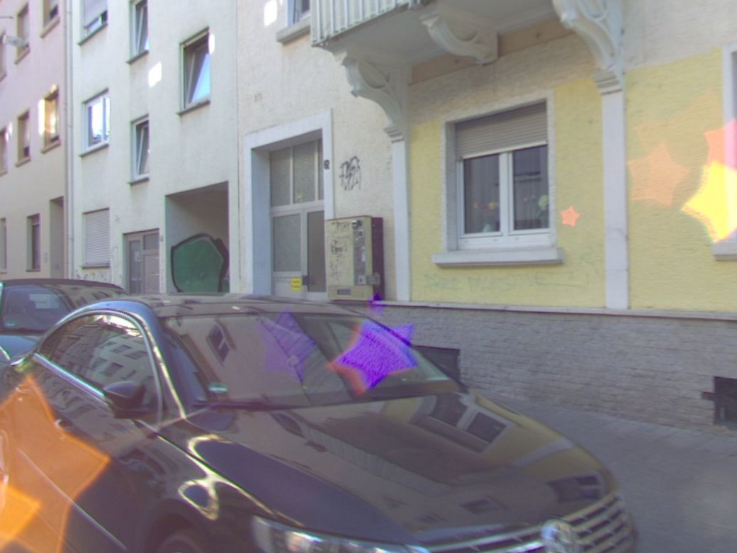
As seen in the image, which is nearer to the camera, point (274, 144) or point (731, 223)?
point (731, 223)

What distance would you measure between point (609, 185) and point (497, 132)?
1711 mm

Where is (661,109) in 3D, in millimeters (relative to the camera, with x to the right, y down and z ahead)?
(2505, -1385, 5736)

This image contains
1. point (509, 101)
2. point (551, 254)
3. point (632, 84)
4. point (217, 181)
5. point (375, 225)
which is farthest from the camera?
point (217, 181)

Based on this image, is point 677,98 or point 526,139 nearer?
point 677,98

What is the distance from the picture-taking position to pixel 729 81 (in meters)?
5.22

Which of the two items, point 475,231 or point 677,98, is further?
point 475,231

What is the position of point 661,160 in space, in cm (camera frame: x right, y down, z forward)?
(251, -97, 576)

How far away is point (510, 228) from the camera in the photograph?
24.5ft

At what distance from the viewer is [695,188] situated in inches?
216

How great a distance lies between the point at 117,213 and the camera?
1694 cm

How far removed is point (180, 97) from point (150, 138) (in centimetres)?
268

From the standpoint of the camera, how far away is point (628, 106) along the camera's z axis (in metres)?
5.97

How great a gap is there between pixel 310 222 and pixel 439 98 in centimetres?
352

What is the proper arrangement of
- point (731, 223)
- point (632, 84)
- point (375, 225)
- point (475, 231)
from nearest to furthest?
1. point (731, 223)
2. point (632, 84)
3. point (475, 231)
4. point (375, 225)

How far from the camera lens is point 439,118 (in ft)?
26.5

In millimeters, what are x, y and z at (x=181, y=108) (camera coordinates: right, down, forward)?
(-3535, -3140, 14088)

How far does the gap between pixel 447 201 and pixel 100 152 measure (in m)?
12.4

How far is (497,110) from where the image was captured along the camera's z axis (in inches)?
293

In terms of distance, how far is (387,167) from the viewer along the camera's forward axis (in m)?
8.83

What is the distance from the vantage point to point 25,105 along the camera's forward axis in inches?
950

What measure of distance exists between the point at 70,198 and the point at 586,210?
1649 centimetres

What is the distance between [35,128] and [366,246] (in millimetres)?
17777
